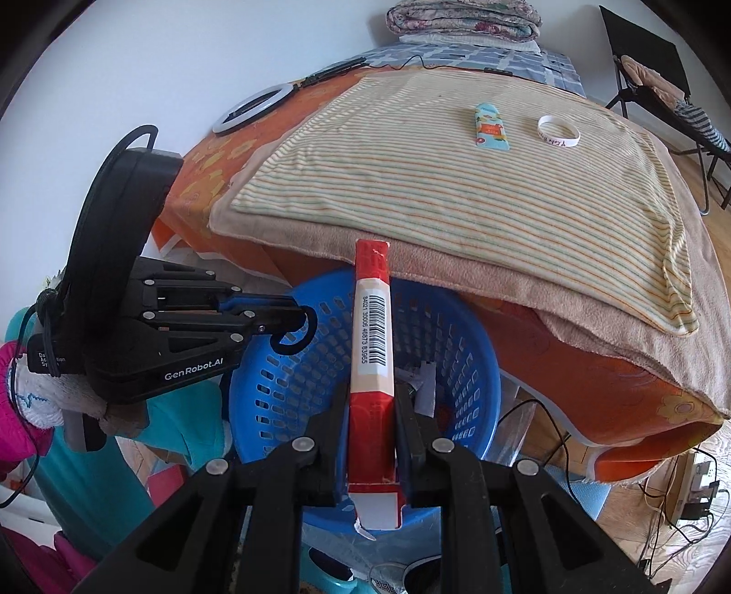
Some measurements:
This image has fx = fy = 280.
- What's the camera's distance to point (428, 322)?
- About 12 inches.
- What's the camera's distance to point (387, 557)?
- About 13 inches.
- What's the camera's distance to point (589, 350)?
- About 6 inches.
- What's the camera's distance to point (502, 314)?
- About 8 inches.
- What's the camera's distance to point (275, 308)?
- About 7 inches.
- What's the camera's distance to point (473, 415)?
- About 9 inches.
